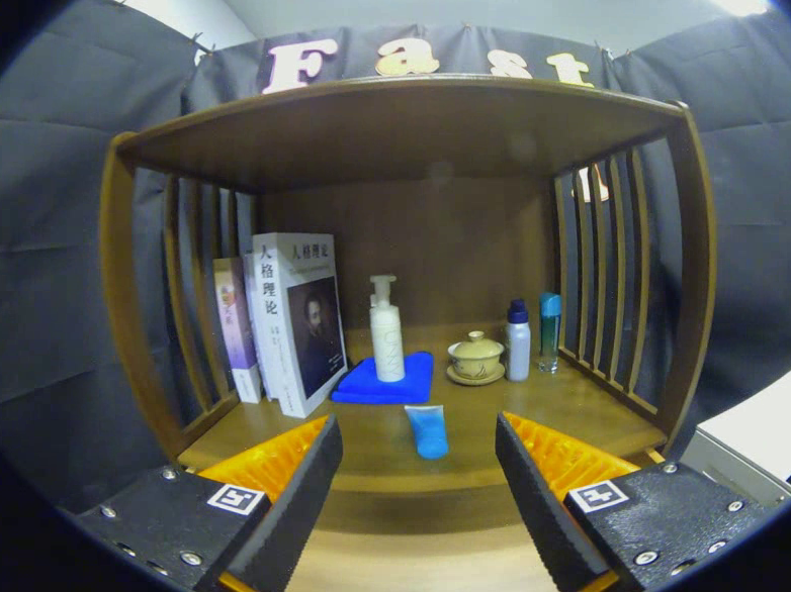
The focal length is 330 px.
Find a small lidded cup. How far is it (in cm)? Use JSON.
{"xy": [475, 355], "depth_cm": 44.6}
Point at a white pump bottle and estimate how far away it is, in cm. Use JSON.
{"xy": [385, 332], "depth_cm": 46.1}
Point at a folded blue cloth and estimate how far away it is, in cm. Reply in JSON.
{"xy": [385, 393], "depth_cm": 42.8}
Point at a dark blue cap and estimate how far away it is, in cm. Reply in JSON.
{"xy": [518, 310], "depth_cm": 45.5}
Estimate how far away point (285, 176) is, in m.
0.430
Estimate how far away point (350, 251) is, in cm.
55.3
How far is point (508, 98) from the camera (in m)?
0.220
